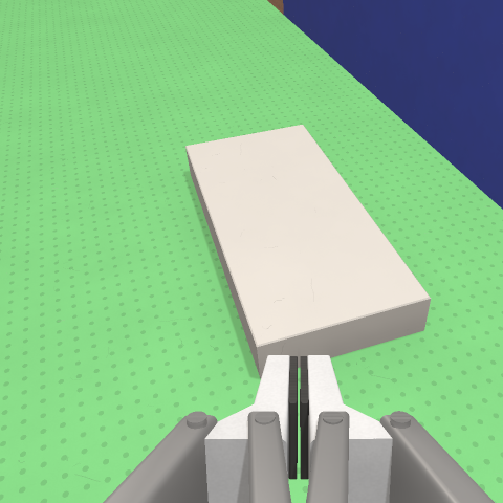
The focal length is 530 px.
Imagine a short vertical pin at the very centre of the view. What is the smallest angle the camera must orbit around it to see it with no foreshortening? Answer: 41 degrees
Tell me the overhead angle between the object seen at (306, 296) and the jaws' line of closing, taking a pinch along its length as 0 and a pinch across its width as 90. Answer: 71 degrees
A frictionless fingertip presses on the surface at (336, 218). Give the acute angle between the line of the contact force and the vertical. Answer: 0 degrees
